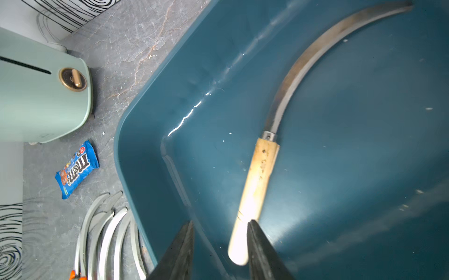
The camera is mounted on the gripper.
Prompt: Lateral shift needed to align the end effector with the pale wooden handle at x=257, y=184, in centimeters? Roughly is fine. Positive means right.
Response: 4

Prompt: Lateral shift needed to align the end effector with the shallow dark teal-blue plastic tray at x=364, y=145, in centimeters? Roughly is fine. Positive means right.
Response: 13

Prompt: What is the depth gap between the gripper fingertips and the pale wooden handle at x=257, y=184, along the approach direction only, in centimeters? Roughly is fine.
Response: 6

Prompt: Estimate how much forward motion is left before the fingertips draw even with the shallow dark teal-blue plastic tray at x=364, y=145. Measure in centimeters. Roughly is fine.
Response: 7

